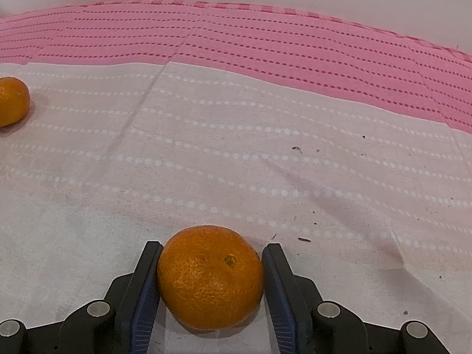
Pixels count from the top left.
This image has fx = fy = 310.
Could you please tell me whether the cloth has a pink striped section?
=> Yes, the cloth has a pink striped section.
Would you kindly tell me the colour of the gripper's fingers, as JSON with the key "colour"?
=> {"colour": "black"}
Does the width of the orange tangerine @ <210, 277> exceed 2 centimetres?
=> yep
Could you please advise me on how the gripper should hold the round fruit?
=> Gently, without squeezing hard.
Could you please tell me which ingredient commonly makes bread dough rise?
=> Yeast.
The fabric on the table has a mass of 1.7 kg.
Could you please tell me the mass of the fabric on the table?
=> The fabric on the table has a mass of 1.7 kg.
